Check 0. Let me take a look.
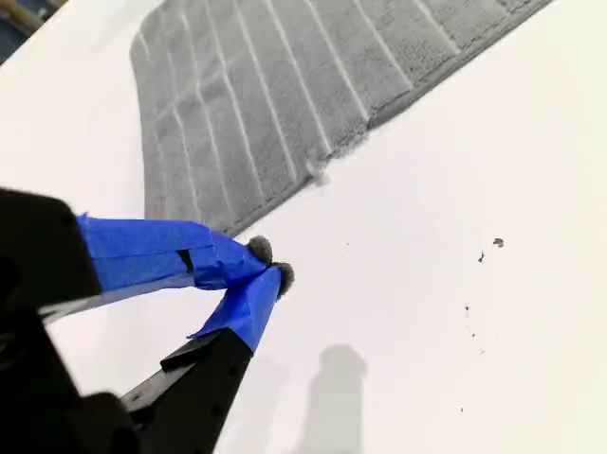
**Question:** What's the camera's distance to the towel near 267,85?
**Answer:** 27.0 centimeters

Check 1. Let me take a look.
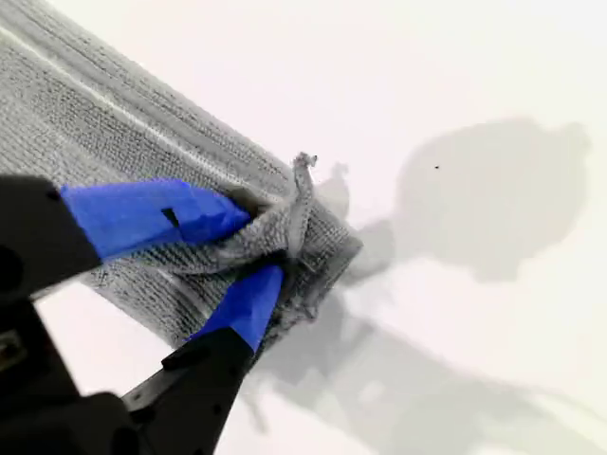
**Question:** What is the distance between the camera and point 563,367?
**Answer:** 15.5 centimeters

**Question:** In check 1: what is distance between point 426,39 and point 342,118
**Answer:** 3.6 centimeters

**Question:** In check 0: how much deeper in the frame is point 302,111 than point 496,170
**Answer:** 7.3 centimeters

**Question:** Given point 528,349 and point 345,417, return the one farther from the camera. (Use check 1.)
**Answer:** point 345,417

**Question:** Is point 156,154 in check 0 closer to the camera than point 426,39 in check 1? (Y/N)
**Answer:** N

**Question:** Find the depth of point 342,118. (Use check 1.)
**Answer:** 15.2 centimeters

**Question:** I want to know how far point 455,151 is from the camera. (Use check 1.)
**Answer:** 14.8 centimeters

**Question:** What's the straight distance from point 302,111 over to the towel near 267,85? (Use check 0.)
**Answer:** 4.1 centimeters

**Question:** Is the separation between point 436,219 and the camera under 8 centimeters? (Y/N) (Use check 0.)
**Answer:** N

